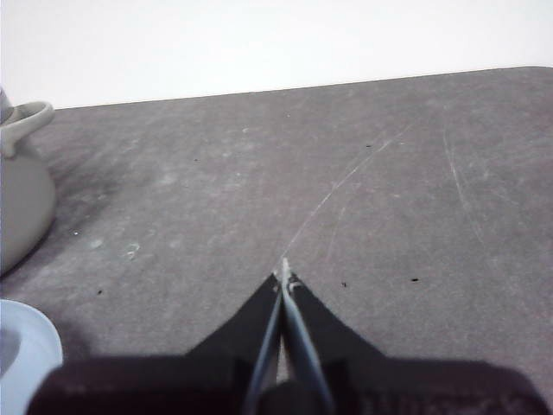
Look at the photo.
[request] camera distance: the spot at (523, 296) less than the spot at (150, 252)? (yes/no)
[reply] yes
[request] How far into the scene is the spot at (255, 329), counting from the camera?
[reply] 0.089 metres
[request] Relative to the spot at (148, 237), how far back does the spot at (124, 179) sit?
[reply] 0.109 metres
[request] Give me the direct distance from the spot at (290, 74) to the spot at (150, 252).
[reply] 0.490 metres
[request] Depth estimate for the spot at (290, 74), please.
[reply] 0.726 metres
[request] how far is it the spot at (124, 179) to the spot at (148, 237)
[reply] 0.142 metres
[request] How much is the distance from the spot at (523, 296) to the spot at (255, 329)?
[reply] 0.251 metres
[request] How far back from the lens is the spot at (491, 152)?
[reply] 0.450 metres
